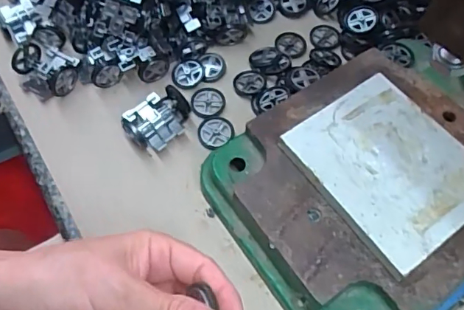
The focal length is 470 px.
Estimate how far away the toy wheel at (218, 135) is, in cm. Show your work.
Edge pixels: (197, 133), (234, 133)
Real size ≈ 2.9 cm
Apparent size = 234 - 197 = 37 px
Distance from the camera = focal length × real size / apparent size = 470 × 2.9 / 37 = 36.8 cm
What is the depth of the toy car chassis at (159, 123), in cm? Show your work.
Edge pixels: (131, 140), (187, 100)
Real size ≈ 5.3 cm
Apparent size = √((187 - 131)² + (140 - 100)²) = 69 px
Distance from the camera = focal length × real size / apparent size = 470 × 5.3 / 69 = 36.1 cm
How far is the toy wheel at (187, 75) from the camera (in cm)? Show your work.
Edge pixels: (171, 75), (203, 75)
Real size ≈ 2.7 cm
Apparent size = 203 - 171 = 32 px
Distance from the camera = focal length × real size / apparent size = 470 × 2.7 / 32 = 39.7 cm
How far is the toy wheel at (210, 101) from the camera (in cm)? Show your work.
Edge pixels: (190, 103), (225, 103)
Real size ≈ 2.9 cm
Apparent size = 225 - 190 = 35 px
Distance from the camera = focal length × real size / apparent size = 470 × 2.9 / 35 = 38.9 cm
